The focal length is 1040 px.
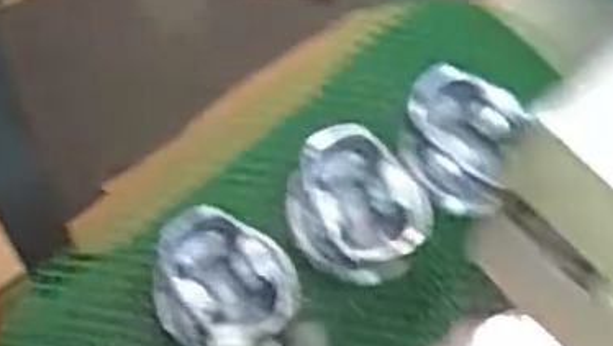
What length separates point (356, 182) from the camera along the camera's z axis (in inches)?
25.18

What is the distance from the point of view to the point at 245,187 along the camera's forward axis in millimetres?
812

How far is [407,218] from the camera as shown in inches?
24.00

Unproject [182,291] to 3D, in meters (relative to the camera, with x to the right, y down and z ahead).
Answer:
(-0.070, 0.067, 0.586)

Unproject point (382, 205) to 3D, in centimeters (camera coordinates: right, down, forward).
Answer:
(4.6, 2.0, 62.9)

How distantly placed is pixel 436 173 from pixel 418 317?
8.9cm

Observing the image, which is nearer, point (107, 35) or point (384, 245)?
point (384, 245)

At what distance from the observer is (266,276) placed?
1.954ft

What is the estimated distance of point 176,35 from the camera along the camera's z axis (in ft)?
5.445

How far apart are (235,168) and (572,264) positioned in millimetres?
543

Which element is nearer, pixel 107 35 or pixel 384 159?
pixel 384 159

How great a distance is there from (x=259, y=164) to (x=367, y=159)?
0.608 ft

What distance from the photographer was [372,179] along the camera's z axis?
631 millimetres

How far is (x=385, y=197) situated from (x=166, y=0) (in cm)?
109.1

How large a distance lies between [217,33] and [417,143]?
1047 millimetres

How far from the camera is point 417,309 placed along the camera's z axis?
636 millimetres

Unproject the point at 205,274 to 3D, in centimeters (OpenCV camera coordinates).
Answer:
(-6.1, 6.1, 62.3)

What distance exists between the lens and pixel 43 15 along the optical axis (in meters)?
1.649

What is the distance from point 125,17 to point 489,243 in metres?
1.124

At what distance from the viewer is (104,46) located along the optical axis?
5.473ft

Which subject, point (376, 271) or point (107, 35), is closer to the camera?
point (376, 271)
